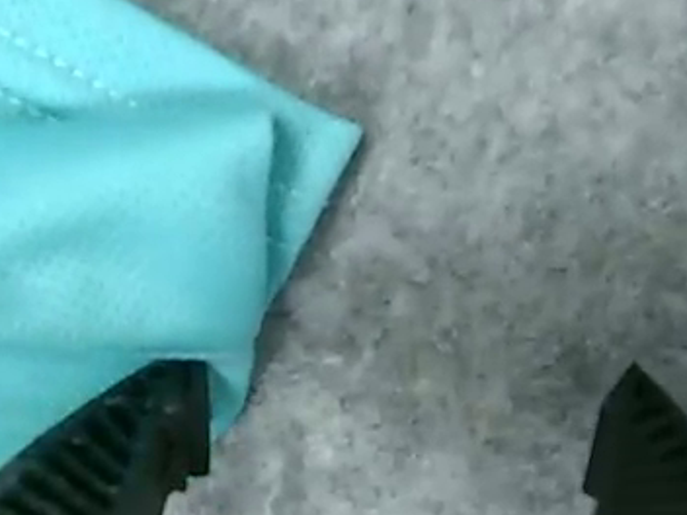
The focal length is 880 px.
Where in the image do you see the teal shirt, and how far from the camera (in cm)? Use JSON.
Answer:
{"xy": [4, 198], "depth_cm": 10.1}

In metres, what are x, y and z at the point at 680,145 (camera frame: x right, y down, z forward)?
(0.041, -0.014, 0.114)

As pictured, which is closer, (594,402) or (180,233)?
(180,233)

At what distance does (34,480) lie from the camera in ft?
0.318

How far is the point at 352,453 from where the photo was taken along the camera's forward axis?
5.06 inches

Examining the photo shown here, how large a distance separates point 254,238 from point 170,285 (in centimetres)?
1.2

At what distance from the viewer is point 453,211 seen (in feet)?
0.380

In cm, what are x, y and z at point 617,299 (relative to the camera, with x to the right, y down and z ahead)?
(3.6, 0.6, 12.2)

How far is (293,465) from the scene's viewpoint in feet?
0.422

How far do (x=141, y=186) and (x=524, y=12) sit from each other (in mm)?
50

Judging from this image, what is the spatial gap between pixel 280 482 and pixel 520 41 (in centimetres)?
6.9

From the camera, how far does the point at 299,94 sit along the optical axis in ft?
0.359

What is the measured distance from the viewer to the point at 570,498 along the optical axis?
133mm

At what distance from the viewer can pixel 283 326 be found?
121 mm

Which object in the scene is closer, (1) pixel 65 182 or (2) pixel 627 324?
(1) pixel 65 182

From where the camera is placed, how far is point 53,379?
0.114 meters

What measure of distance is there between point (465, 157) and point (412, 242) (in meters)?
0.013
